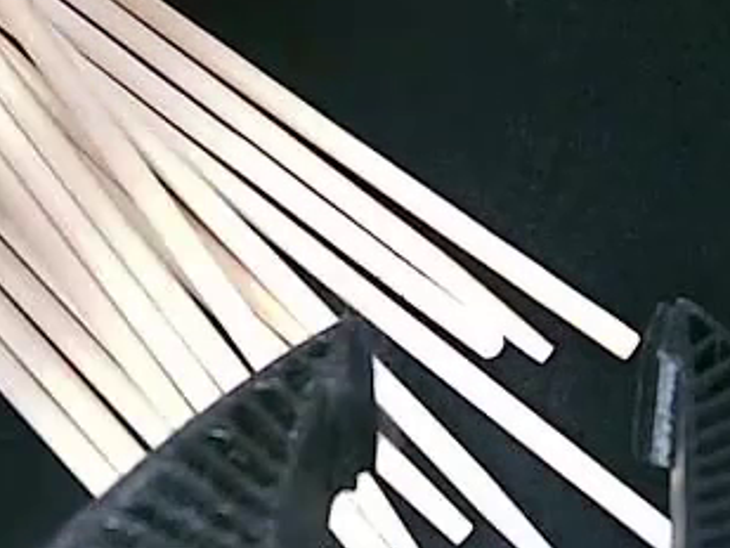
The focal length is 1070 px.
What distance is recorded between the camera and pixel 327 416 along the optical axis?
122mm

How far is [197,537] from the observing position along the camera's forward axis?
101 mm

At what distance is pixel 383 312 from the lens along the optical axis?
0.655 feet

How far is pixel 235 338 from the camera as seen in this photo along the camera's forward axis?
0.653 feet

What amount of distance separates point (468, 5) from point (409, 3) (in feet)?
0.039

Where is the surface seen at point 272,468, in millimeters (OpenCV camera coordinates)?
(-9, 20, 111)

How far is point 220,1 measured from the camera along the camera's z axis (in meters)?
0.212

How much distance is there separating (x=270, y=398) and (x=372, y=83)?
10.1 centimetres

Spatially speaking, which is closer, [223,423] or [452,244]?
[223,423]

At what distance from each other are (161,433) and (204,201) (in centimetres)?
4.3

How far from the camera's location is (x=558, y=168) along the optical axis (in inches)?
8.06

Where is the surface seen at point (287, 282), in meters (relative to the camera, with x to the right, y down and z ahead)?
(-0.014, 0.001, 0.201)

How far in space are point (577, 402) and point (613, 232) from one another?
0.109 ft

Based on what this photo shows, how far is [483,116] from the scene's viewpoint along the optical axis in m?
0.207

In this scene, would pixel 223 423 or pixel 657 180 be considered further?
pixel 657 180

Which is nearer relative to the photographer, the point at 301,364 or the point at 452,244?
the point at 301,364

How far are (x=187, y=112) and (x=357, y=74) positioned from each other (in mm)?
33

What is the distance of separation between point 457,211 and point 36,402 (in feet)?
0.274

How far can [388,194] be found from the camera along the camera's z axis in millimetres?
202

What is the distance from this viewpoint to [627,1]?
0.210m

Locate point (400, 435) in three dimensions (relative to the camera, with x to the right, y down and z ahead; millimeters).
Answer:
(7, 30, 198)
